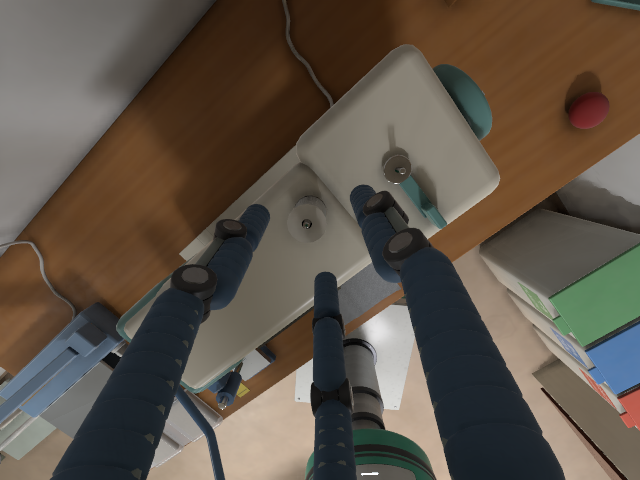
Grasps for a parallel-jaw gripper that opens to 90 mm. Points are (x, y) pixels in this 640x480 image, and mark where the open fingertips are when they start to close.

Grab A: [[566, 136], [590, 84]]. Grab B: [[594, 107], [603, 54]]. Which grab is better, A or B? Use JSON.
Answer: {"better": "A", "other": "finger_hits_object"}

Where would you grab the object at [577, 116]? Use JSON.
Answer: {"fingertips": [[578, 136], [585, 86]]}

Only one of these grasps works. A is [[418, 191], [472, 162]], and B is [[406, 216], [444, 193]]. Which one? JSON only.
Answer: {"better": "B", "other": "misses"}

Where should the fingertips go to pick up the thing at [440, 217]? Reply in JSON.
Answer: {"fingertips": [[394, 152], [436, 234]]}

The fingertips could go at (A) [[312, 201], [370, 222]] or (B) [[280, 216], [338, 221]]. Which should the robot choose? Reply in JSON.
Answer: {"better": "B", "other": "finger_hits_object"}

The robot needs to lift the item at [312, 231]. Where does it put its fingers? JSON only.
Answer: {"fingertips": [[279, 207], [338, 225]]}

